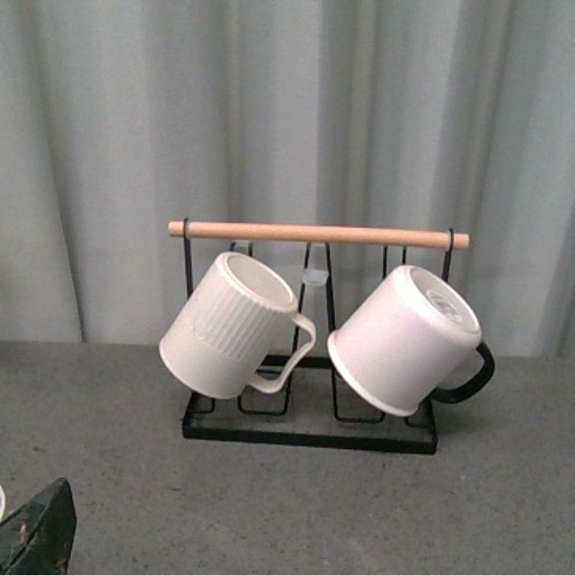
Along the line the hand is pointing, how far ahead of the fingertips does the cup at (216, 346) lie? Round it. 35 cm ahead.
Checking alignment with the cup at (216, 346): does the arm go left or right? Left, as far as I can tell.
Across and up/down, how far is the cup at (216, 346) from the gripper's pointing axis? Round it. Shift 5 cm left and 17 cm down.
